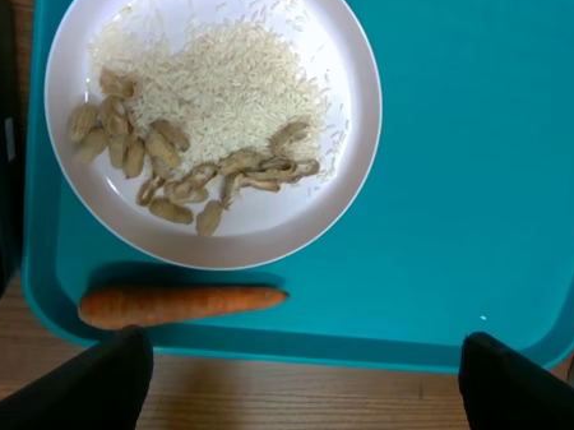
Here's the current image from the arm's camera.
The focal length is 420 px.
If a marble started at the carrot and rolled straight toward the left edge of the photo, would it cross the photo's centre line? Answer in JSON. Answer: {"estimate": "no"}
Suppose the image is mirrored so that its left and right trade places. Is the carrot then on the left or right side? Answer in JSON. Answer: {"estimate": "right"}
